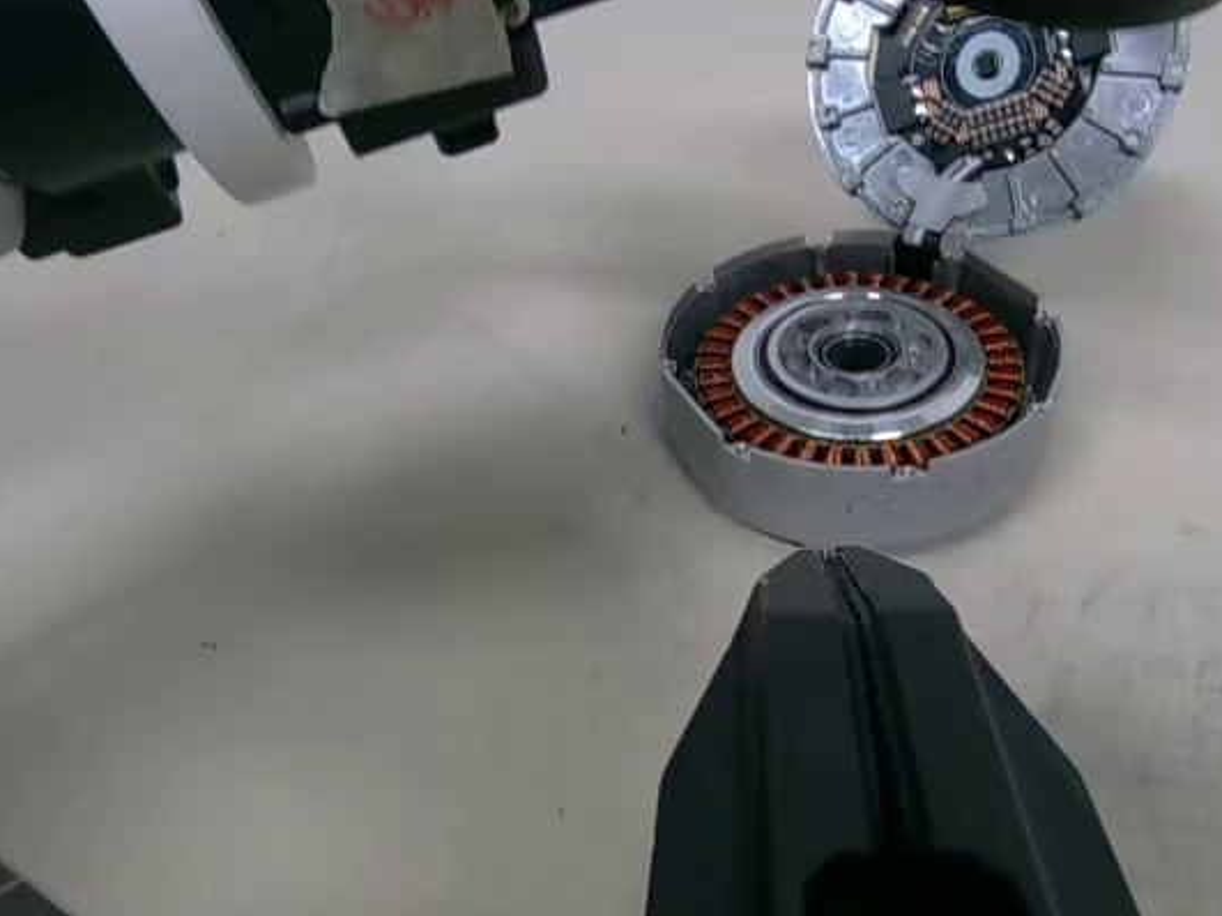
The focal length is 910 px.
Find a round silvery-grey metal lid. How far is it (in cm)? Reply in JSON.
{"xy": [974, 125], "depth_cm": 23.4}
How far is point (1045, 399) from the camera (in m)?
0.198
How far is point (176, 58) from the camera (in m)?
0.098
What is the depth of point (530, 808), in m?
0.165
